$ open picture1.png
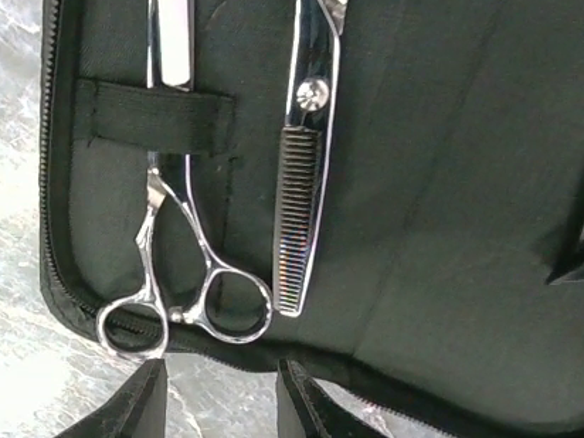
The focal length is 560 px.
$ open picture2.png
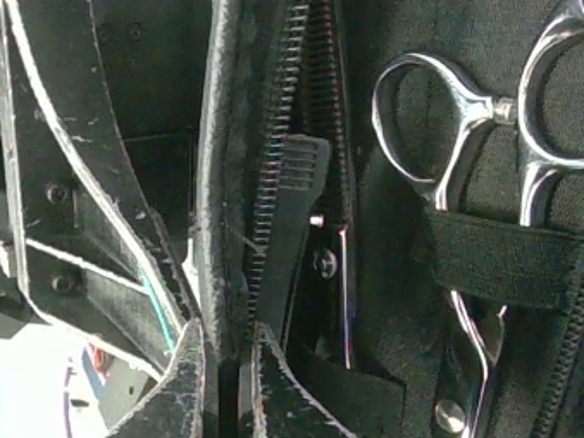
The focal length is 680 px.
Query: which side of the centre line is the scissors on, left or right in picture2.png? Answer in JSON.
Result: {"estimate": "right"}
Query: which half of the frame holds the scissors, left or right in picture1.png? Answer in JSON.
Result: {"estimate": "left"}
